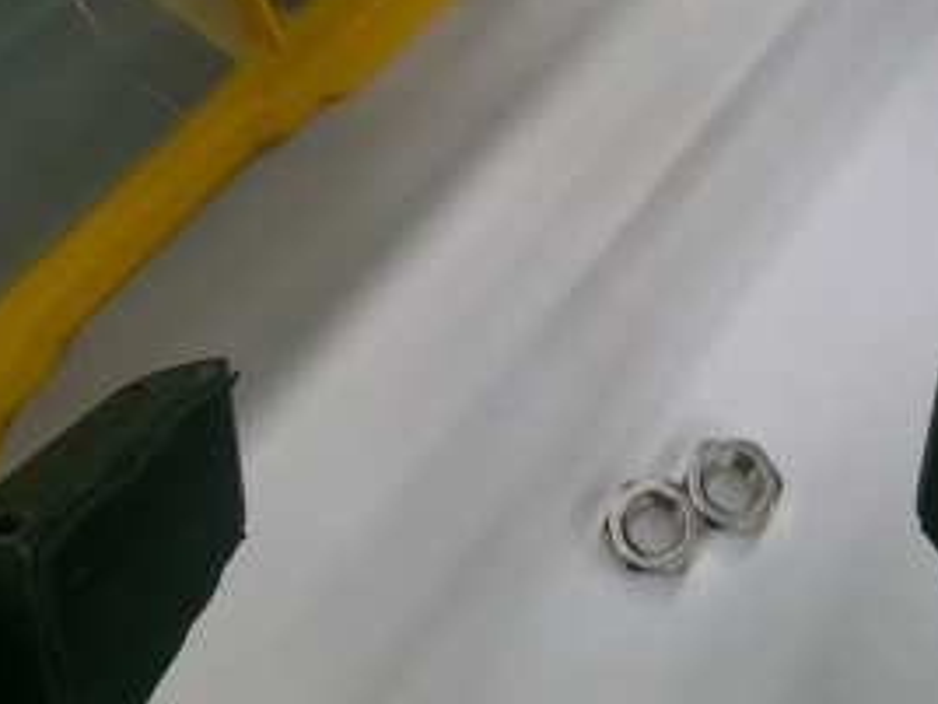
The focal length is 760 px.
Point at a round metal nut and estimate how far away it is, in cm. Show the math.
Position in the image: (726, 457)
Opposite edges: (689, 469), (779, 499)
Apparent span = √((779 − 689)² + (499 − 469)²) = 95 px
Real span ≈ 2.1 cm
Distance = focal length × real span ÷ apparent span = 760 × 2.1 ÷ 95 = 16.8 cm
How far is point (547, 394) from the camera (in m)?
0.198
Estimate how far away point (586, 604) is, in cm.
17.8
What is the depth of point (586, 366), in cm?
20.0
